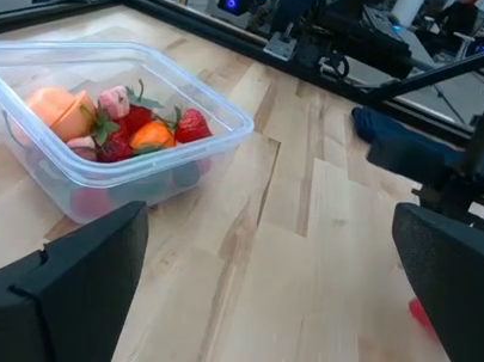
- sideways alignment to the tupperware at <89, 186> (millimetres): 96 left
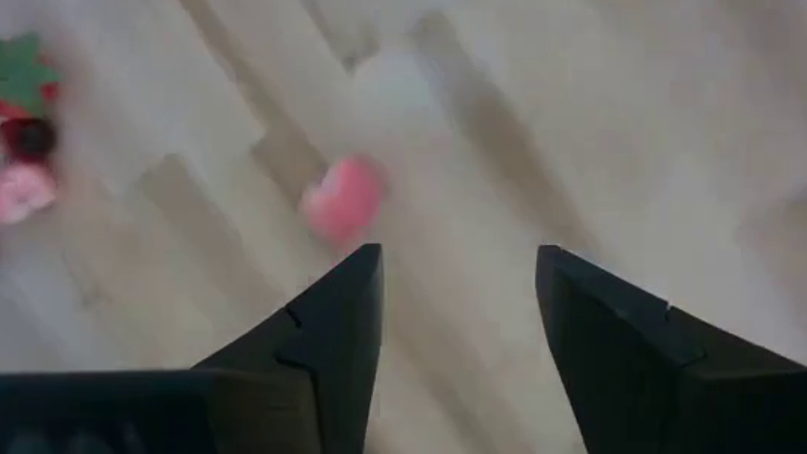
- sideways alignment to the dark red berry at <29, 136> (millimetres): 188 left
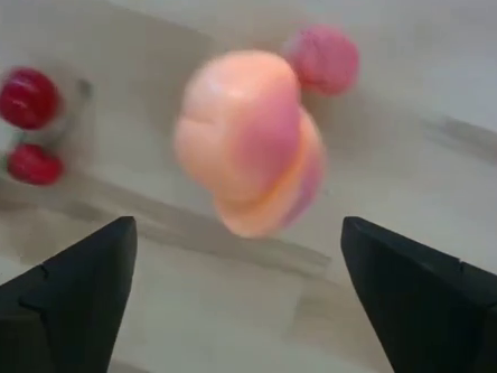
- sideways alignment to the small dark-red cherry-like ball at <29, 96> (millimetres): 81 left
